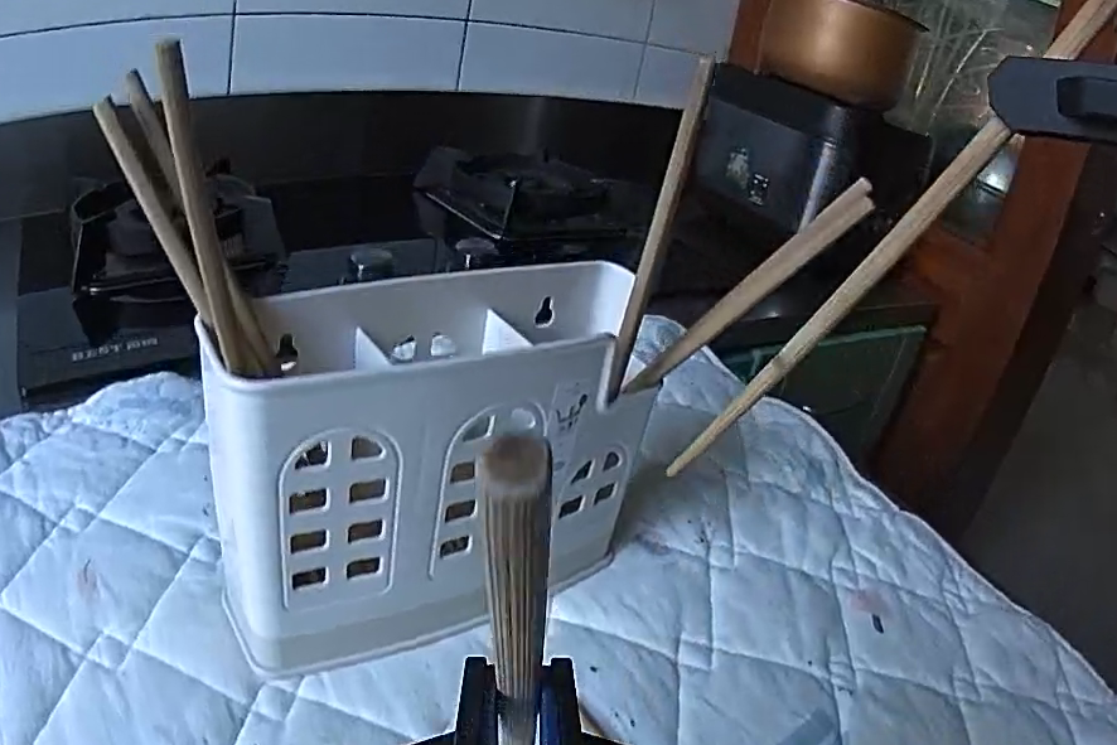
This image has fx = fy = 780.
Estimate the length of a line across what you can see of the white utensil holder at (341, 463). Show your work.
True size ≈ 15.5 cm
Edges: (413, 278), (457, 629)
Size in the image = √((457 − 413)² + (629 − 278)²) = 354 px
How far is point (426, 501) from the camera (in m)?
0.293
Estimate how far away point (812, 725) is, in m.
0.332
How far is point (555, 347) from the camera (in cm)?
27.8
